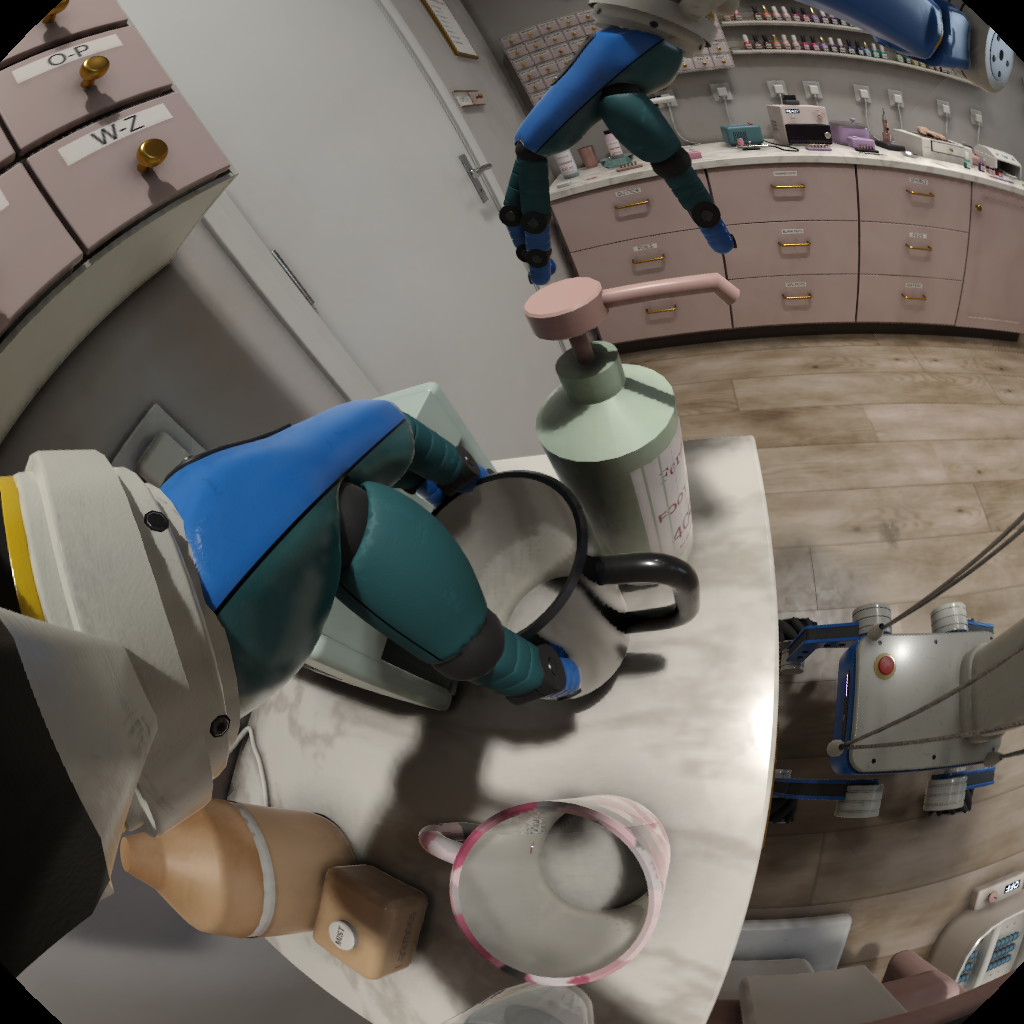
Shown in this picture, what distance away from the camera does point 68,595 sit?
24 mm

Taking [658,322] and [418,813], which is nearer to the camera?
[418,813]

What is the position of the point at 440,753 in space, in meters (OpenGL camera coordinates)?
(-0.048, -0.164, -0.243)

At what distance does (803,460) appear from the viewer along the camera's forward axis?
3.566 ft

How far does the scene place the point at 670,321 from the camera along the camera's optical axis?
148.8cm

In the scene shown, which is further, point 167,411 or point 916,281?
point 916,281

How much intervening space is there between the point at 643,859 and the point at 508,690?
0.078 meters

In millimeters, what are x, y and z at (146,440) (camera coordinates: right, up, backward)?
(-317, 62, -253)

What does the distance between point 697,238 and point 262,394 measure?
150.1cm

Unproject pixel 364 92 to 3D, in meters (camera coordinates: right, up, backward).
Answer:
(-0.278, 0.791, -0.445)

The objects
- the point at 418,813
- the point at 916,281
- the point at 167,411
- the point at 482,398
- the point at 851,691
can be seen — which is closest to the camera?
the point at 418,813

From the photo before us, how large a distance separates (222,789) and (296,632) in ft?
1.399

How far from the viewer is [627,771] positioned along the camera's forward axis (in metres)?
0.194

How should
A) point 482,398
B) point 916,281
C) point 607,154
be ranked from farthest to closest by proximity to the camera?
point 607,154, point 916,281, point 482,398

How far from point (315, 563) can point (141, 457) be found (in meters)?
0.326

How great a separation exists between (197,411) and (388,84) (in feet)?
2.703

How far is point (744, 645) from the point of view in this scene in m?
0.207

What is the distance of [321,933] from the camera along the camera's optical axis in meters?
0.140

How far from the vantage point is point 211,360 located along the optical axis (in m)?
0.315

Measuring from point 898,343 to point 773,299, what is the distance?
677 millimetres

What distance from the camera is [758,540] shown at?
0.239 meters

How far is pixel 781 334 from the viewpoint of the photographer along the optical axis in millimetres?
1413
